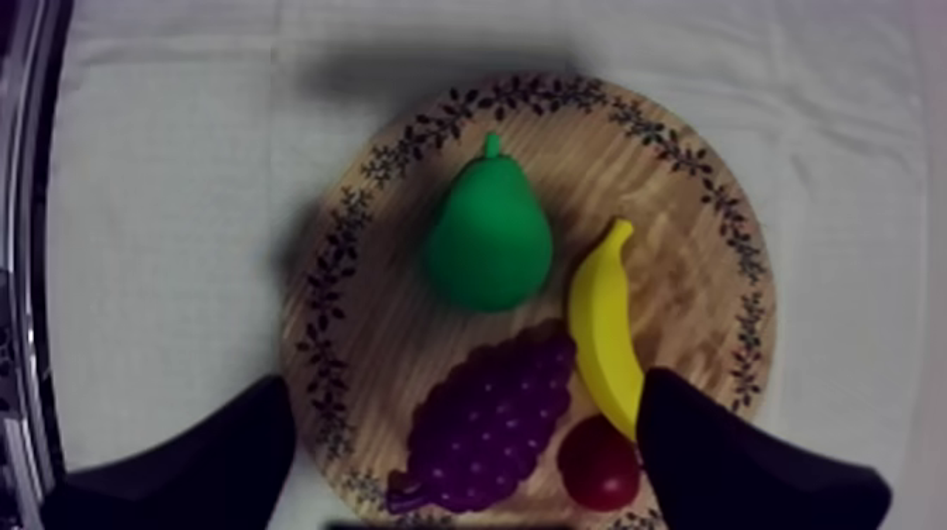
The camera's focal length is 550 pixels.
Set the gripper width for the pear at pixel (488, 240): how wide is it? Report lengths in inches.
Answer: From the image, the width of the pear at pixel (488, 240) is estimated at 2.2 in.
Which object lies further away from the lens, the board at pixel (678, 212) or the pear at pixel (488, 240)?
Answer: Between the board at pixel (678, 212) and the pear at pixel (488, 240), the more distant from the lens is the board.
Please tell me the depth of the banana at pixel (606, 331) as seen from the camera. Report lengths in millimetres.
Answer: Measured from the camera, the banana at pixel (606, 331) is 283 mm away.
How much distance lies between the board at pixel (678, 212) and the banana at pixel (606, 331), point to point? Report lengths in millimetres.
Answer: The estimated distance from the banana at pixel (606, 331) to the board at pixel (678, 212) is 92 mm.
